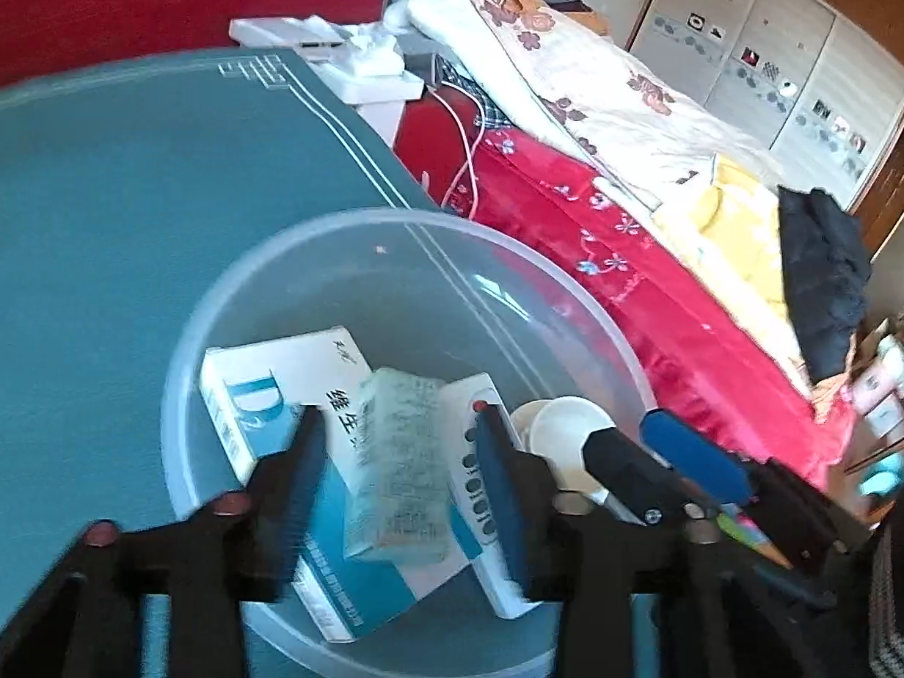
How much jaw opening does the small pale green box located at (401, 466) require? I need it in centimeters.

3.6 centimeters

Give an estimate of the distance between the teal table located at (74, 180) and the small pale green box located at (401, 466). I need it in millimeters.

286 millimeters

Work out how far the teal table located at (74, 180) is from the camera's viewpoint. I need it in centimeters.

24.9 centimeters

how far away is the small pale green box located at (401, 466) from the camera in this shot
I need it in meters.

0.139 meters

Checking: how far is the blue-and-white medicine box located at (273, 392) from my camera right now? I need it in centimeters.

15.4 centimeters

